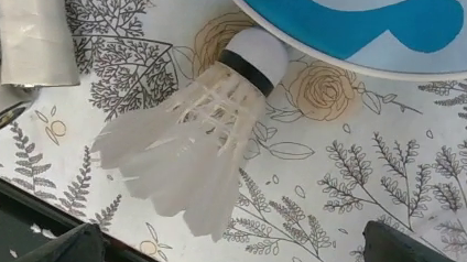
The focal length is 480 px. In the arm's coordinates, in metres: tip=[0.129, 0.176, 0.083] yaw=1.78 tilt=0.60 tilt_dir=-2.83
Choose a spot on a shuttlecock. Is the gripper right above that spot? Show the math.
Shuttlecock: at (173, 145)
Spot straight below the gripper: (246, 167)
Error right in the image ≈ -0.024 m
Error up in the image ≈ 0.020 m
Image right, in the arm's axes = (cos(yaw), sin(yaw)) = (cos(1.78), sin(1.78)) = (-0.208, 0.978)
Image up, in the arm's axes = (-sin(yaw), cos(yaw)) = (-0.978, -0.208)
Move = error right × image right + error up × image up = -0.024 × (-0.208, 0.978) + 0.020 × (-0.978, -0.208) = (-0.015, -0.028) m
Goal = tip + move = (0.129, 0.176) + (-0.015, -0.028) = (0.114, 0.148) m
Length of the move = √((-0.015)² + (-0.028)²) = 0.032 m
Lined up (within 0.02 m)? 0.032 ≥ 0.02, so no
